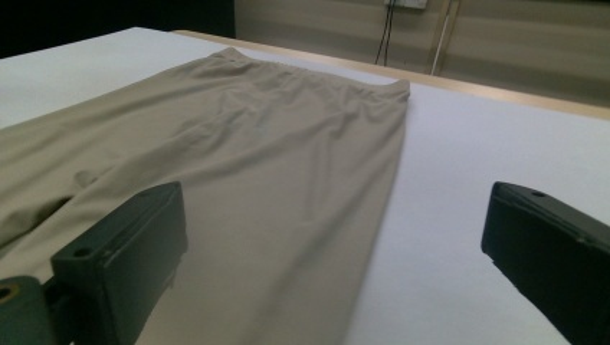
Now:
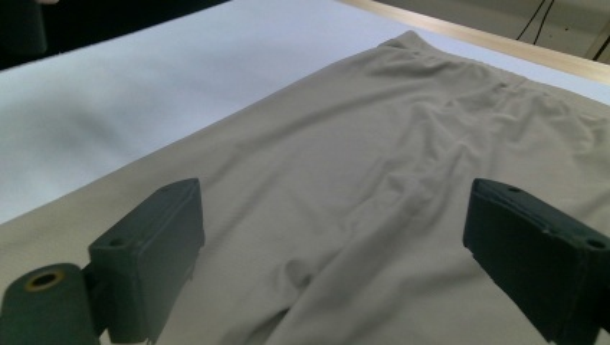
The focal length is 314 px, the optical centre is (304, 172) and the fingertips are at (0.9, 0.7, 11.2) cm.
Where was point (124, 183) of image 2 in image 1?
out of view
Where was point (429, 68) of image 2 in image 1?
[238, 68]
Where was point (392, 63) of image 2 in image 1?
[211, 68]
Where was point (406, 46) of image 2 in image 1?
[225, 57]
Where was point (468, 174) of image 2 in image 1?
[246, 122]
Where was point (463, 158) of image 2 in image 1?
[245, 114]
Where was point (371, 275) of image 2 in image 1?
[149, 177]
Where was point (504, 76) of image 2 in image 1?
[291, 69]
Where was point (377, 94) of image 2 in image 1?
[195, 86]
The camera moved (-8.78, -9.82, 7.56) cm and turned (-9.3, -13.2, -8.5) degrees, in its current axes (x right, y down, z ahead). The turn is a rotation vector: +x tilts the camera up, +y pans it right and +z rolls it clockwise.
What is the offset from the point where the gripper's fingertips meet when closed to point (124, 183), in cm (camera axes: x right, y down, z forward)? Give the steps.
Same point in image 1: out of view, so can't triangulate
Depth by eye ≈ 21.7 cm
Right of the camera ≈ -12.6 cm
Down from the camera ≈ 0.8 cm
From the fingertips = (right, down, depth) − fingertips = (-12.6, 0.8, 21.7) − (0.9, 0.7, 11.2) = (-13.5, 0.1, 10.5) cm
Would the fingertips close on that exact spot? no
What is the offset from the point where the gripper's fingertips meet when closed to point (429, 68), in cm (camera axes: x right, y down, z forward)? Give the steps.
Same point in image 1: (238, 68)
Lens distortion: small
Without the rotation = (238, 68) rotated by (9.3, 13.2, 8.5) degrees = (330, 6)
Disparity in x = 330 − 429 = -99 px
Pixels from centre = 330 − 304 = 26 px
Depth = (focal length × move right − pixels from centre × move ahead) ÷ disparity = (314 × (-8.78) − 26 × 7.56) ÷ (-99) = (-2756.92 − 196.56) ÷ (-99) = -2953.48 ÷ (-99) = 29.8 cm
Right of the camera = (x − centre x) × depth ÷ focal length = (429 − 304) × 29.8 ÷ 314 = 11.9 cm
Down from the camera = (y − centre y) × depth ÷ focal length = (68 − 172) × 29.8 ÷ 314 = -9.9 cm
From the fingertips = (right, down, depth) − fingertips = (11.9, -9.9, 29.8) − (0.9, 0.7, 11.2) = (11.0, -10.6, 18.6) cm
Would the fingertips close on that exact spot? no
